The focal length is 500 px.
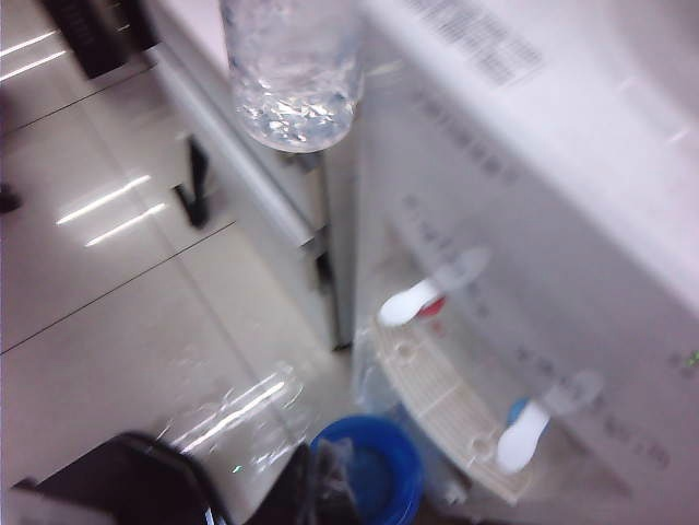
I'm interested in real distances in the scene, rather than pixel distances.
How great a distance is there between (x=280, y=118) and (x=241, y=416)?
90.2 centimetres

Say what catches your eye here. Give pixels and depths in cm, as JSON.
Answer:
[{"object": "drip tray", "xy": [437, 399], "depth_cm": 52.1}, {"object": "blue bucket", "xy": [371, 471], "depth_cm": 94.6}]

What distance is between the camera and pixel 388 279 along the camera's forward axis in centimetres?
47.1

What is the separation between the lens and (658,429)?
21.9 centimetres

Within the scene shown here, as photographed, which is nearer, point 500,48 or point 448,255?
point 500,48

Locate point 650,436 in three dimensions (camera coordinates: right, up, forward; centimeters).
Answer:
(13.5, -8.0, 22.8)

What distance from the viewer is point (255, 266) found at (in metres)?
1.228

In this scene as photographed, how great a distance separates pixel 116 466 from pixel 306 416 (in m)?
0.370

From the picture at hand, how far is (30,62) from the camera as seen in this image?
60.31 inches

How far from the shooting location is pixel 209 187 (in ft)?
4.363

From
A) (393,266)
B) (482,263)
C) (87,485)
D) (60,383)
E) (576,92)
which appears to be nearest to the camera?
(576,92)

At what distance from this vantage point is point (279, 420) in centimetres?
107.0

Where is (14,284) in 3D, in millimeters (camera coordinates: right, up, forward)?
(-821, -58, 1200)

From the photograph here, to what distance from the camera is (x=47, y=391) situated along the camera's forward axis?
109.2 cm

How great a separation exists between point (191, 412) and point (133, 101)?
0.936 metres

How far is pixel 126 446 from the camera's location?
0.932m

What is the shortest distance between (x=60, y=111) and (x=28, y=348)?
71.2 centimetres

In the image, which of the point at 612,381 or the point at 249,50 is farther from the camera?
the point at 249,50
